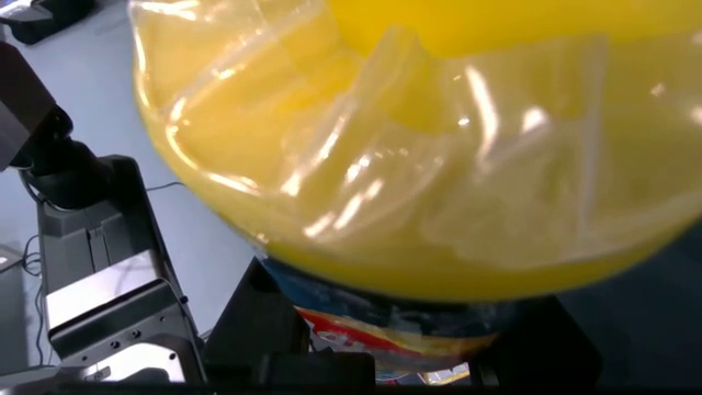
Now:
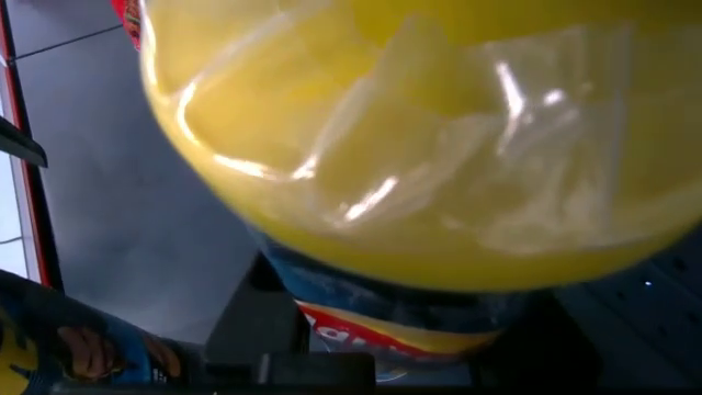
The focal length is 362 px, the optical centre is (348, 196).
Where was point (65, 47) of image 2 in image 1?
out of view
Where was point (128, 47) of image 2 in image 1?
out of view
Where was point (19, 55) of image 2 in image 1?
out of view
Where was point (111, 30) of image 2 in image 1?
out of view
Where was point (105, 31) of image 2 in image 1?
out of view
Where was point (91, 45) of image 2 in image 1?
out of view
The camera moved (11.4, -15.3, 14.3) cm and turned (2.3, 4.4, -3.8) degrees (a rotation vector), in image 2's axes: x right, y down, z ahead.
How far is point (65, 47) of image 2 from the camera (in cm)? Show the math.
In image 1: out of view, so can't triangulate
Estimated depth ≈ 41.1 cm
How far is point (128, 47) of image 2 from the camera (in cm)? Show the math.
In image 1: out of view, so can't triangulate
Estimated depth ≈ 40.8 cm
